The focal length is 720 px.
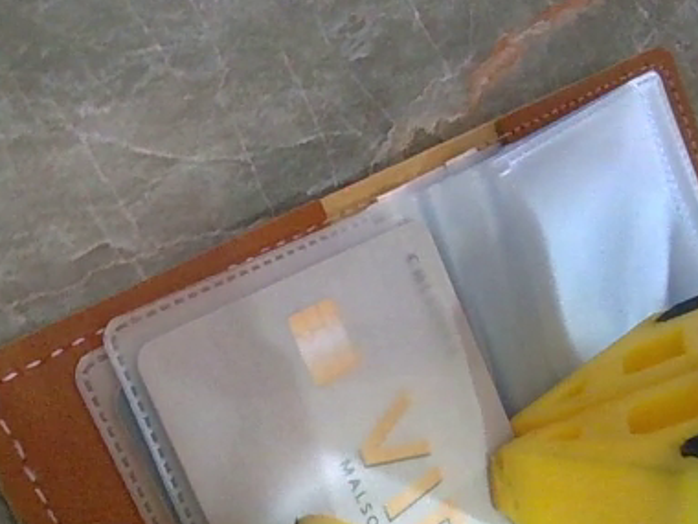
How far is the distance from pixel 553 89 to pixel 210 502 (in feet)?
0.364

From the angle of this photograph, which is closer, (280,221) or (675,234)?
(280,221)

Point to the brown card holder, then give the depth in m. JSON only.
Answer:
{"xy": [22, 438], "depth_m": 0.082}

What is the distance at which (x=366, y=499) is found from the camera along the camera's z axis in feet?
0.339

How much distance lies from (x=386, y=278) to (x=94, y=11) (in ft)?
0.188

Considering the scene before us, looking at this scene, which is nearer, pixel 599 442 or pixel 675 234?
pixel 599 442

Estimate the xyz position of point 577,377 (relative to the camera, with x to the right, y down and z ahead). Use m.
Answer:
(0.039, 0.020, 0.126)

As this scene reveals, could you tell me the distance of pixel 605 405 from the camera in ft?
0.370

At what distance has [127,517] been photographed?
0.086m

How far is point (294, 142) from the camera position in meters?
0.115

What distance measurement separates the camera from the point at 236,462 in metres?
0.094

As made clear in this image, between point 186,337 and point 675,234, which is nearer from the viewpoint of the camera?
point 186,337

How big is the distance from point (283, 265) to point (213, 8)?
0.135 feet

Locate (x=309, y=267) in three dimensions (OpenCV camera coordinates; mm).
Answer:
(-6, 1, 107)

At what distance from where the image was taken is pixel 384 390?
10.9 cm

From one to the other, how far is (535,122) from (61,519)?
0.108 m

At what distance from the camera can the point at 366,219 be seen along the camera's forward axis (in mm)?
115

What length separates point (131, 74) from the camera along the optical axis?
101mm
